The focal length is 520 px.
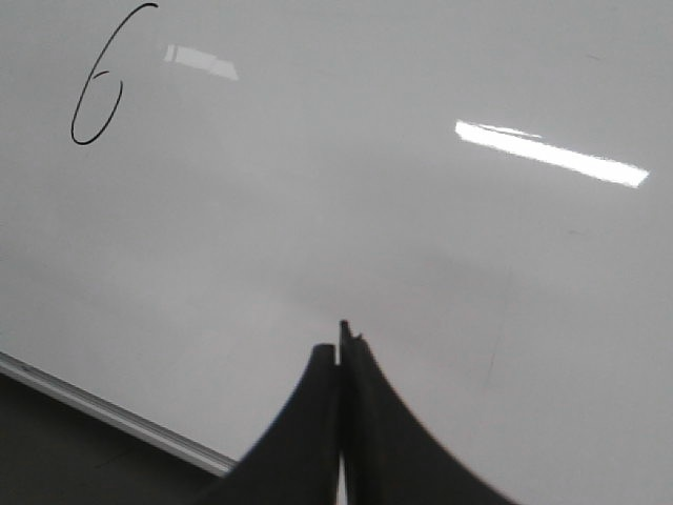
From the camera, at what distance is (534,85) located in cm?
31.2

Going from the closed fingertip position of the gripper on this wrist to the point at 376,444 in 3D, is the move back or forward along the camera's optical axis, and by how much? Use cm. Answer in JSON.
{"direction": "back", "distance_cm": 4.2}

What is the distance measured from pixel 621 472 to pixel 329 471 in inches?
12.55

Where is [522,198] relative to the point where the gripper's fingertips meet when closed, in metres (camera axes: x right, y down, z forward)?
(0.114, -0.058, 0.204)

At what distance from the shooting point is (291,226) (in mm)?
369

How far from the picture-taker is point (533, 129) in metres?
0.315

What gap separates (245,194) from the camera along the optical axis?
0.378 meters

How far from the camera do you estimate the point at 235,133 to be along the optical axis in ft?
1.231

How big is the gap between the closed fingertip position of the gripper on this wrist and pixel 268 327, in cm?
27.1

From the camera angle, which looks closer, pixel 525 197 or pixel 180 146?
pixel 525 197

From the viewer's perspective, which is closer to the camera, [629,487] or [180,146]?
[629,487]

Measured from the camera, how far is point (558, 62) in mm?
307

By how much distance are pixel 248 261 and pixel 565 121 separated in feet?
0.751

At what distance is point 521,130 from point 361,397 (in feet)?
0.889

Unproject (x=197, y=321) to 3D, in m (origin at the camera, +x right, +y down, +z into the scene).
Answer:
(-0.105, 0.062, 0.399)

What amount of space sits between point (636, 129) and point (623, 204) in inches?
1.69

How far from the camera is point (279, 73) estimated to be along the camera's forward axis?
0.360 m

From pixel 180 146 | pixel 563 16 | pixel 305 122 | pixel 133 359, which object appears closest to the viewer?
pixel 563 16

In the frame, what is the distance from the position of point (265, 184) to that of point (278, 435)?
30.6cm

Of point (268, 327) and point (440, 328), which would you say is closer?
point (440, 328)

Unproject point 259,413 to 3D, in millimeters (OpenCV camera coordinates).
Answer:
(-56, 130, 390)

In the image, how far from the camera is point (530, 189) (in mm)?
319

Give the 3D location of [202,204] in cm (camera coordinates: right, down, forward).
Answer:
(-9.8, -2.7, 38.9)

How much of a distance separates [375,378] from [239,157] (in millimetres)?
304

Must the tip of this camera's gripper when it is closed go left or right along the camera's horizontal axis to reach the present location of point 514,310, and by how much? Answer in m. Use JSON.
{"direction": "right", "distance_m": 0.111}

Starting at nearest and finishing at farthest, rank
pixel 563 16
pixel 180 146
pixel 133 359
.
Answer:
pixel 563 16, pixel 180 146, pixel 133 359

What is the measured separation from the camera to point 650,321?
30.5 cm
